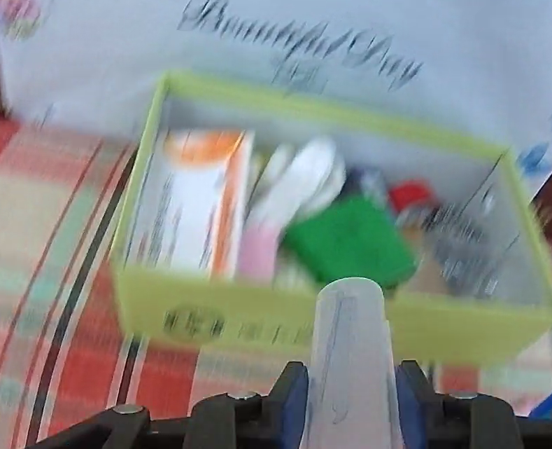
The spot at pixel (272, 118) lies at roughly 377 mm from the camera.
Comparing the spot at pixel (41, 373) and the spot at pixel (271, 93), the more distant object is the spot at pixel (271, 93).
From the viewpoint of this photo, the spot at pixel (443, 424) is 93 mm away.
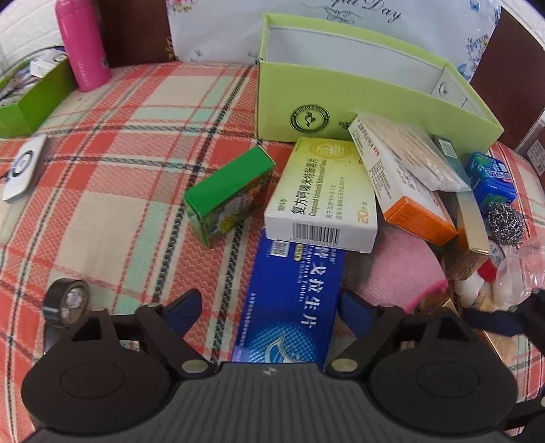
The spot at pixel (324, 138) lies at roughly 231 mm from the camera.
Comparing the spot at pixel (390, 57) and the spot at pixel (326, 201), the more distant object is the spot at pixel (390, 57).
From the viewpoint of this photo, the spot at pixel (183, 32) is 281 mm away.
